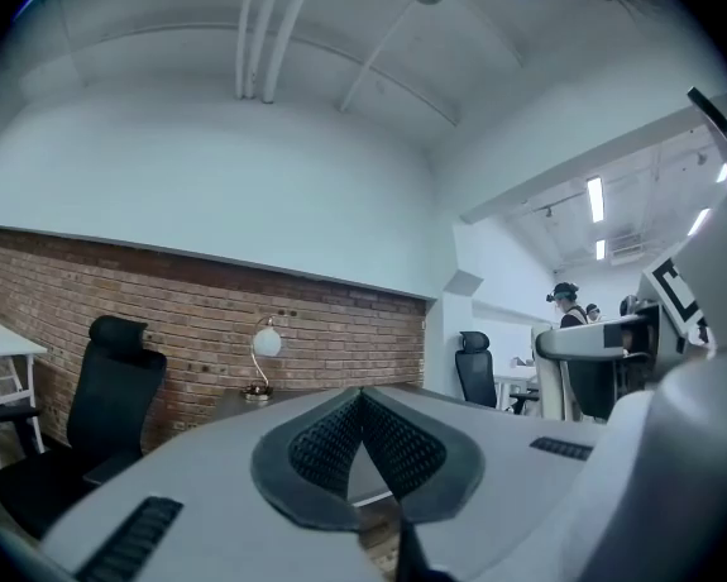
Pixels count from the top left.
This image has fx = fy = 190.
Does the gap between the lens and the spot at pixel column 309, row 383 exceed 200 cm? (yes/no) No
Which has more distance from the camera: the spot at pixel column 219, row 176 or the spot at pixel column 531, row 297? The spot at pixel column 531, row 297
I need to know: is the spot at pixel column 314, row 425 nearer the camera than the spot at pixel column 320, row 323 is? (yes/no) Yes
Is it the spot at pixel column 382, row 435 or the spot at pixel column 463, row 224 that's closer to the camera? The spot at pixel column 382, row 435
I'm wondering how far the spot at pixel column 314, row 425 is from the spot at pixel column 309, row 383. I need it in centimetres. Roughly is fine. Approximately 107 cm
How far is the spot at pixel column 531, row 297 away from the spot at pixel column 382, row 435, in centimetres? Roughly is fine. Approximately 365 cm
